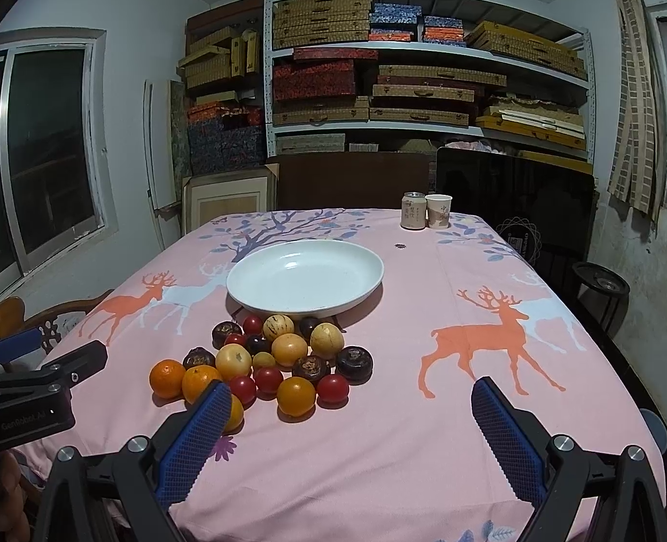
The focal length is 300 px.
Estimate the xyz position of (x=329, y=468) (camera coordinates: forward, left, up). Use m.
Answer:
(0.208, 0.006, -0.162)

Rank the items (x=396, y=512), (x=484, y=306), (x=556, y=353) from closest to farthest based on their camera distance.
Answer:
(x=396, y=512) → (x=556, y=353) → (x=484, y=306)

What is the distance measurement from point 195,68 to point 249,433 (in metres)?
2.093

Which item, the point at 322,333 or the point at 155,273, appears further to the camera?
the point at 155,273

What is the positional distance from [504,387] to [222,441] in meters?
0.298

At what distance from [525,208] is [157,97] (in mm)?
2211

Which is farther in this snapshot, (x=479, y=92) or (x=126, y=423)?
(x=479, y=92)

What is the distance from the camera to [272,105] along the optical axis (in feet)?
4.892

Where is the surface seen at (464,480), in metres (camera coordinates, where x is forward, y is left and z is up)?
(0.180, -0.104, -0.168)

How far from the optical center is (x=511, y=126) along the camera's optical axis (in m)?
1.242

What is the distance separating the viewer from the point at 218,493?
0.589 feet

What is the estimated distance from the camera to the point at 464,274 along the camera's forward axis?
20.18 inches

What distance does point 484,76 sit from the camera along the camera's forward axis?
49.52 inches

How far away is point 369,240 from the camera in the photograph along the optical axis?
27.52 inches

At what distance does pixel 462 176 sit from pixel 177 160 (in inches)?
67.54

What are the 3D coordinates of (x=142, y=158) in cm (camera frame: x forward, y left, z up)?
(138.7, 111.4, 67.5)

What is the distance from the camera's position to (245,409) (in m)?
0.272

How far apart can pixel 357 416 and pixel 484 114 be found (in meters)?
1.696

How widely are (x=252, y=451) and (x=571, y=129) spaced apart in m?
1.949

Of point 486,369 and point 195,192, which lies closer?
point 486,369

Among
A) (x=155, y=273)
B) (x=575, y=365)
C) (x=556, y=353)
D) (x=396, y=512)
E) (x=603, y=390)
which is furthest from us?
(x=155, y=273)

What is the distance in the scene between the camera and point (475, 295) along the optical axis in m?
0.447

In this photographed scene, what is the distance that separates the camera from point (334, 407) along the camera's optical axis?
10.79 inches
